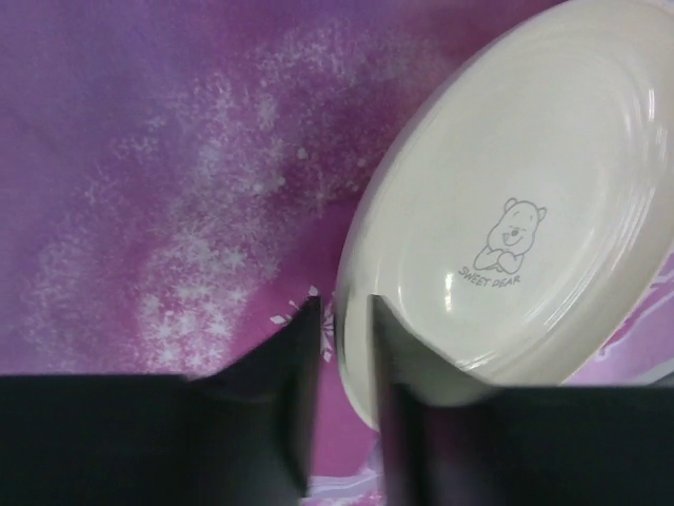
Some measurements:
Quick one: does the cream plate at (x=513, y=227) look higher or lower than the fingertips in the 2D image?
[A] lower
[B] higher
B

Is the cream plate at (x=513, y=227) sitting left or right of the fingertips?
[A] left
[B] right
B

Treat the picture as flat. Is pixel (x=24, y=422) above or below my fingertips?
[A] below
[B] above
A

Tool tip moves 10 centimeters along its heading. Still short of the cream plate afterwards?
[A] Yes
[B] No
B

